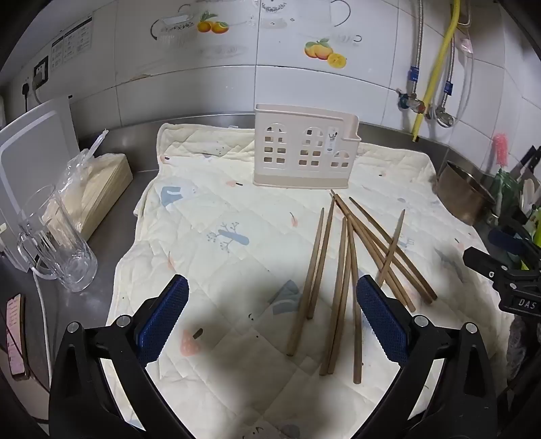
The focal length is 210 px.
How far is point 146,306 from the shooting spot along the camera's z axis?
0.074 meters

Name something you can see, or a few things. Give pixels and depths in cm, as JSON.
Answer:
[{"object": "cloth", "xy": [216, 216], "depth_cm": 31.1}]

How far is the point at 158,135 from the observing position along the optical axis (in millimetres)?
366

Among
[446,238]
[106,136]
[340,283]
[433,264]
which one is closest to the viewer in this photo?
[340,283]

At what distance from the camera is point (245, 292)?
0.220m

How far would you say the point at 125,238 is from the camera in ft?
0.898

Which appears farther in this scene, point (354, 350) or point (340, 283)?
point (340, 283)

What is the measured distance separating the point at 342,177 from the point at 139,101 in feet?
1.579

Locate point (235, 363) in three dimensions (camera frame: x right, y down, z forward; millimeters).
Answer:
(-34, 135, 157)

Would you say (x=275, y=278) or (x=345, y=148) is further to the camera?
(x=345, y=148)

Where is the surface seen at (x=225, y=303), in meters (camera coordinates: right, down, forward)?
(-0.051, 0.091, 0.207)

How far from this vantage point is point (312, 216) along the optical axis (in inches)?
12.96

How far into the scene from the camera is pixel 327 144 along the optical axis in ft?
1.095

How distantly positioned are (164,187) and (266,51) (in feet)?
1.118

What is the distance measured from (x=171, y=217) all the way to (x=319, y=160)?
268 millimetres

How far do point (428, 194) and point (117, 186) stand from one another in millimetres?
730

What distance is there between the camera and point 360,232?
0.295 meters

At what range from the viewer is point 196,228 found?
288 mm
